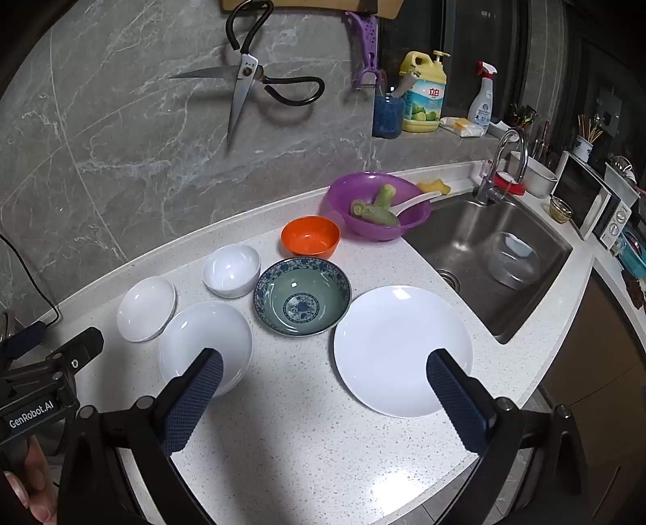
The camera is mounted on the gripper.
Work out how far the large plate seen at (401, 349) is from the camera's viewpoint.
about 371 mm
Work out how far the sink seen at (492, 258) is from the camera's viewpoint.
about 776 mm
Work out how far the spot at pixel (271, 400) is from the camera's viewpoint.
about 321 mm
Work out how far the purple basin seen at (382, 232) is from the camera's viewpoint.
about 469 mm
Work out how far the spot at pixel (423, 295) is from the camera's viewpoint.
about 417 mm
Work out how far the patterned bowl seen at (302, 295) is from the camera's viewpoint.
about 428 mm
